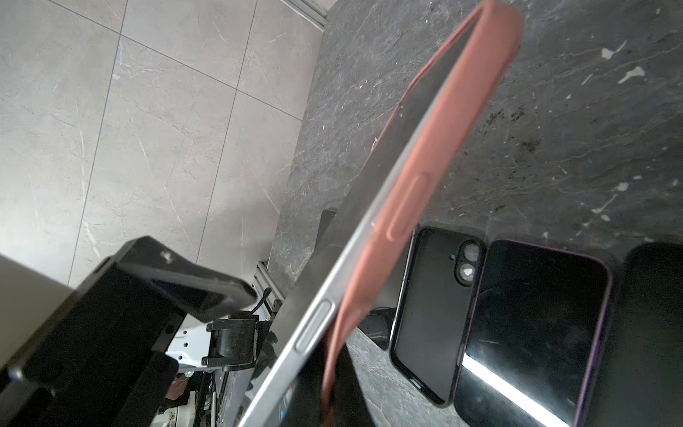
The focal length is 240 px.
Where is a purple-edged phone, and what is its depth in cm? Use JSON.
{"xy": [530, 359], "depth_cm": 17.2}
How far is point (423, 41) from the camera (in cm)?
33.1
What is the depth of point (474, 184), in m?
0.235
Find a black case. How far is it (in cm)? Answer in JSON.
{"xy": [432, 312], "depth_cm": 24.2}
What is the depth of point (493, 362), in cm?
19.0
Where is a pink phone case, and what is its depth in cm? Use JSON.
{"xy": [492, 48], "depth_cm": 5.8}
